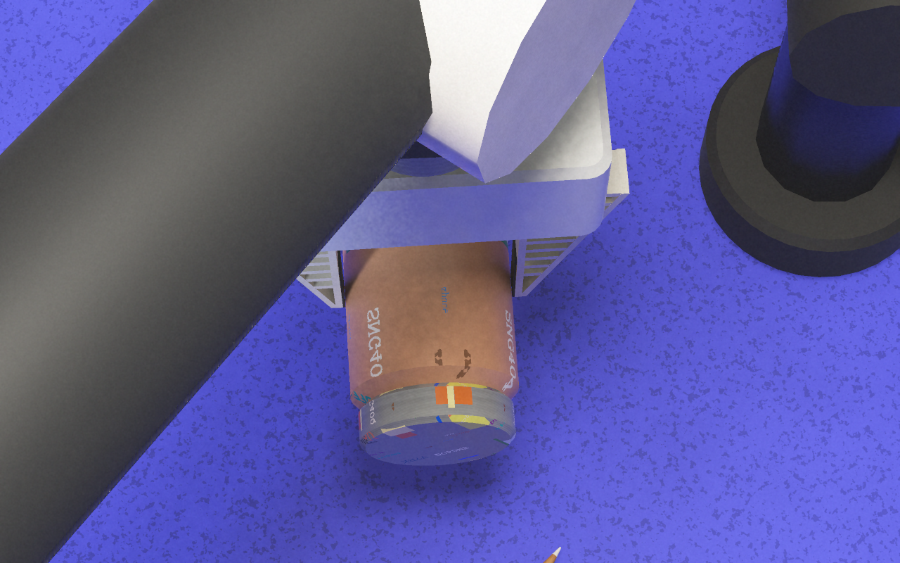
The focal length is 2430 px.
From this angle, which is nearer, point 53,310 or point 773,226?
point 53,310

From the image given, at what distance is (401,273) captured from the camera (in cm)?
89.5

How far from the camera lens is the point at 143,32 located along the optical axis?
23.63 inches

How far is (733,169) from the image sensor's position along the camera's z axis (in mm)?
1054

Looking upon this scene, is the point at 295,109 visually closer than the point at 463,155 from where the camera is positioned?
Yes

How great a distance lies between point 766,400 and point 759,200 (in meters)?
0.087

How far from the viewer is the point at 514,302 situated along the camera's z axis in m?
1.065

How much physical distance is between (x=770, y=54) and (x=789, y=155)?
0.229 feet

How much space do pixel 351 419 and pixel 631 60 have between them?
216mm

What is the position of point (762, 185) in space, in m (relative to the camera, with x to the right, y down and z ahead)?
(0.135, -0.042, 1.051)

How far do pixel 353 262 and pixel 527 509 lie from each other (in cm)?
17.0

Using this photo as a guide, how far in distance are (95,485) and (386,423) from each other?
1.063 feet

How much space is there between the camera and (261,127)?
0.586 meters

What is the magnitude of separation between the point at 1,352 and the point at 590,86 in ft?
0.924

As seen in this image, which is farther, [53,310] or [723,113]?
[723,113]

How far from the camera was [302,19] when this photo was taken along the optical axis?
0.598m

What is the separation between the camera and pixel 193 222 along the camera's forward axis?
571mm

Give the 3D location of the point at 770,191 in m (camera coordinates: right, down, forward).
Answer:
(0.138, -0.039, 1.050)

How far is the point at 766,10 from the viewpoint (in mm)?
1126

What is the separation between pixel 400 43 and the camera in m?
0.612

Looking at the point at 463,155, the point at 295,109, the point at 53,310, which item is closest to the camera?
the point at 53,310

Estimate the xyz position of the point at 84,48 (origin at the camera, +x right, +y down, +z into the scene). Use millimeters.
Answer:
(-167, -106, 1111)

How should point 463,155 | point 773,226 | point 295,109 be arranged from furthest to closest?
point 773,226, point 463,155, point 295,109
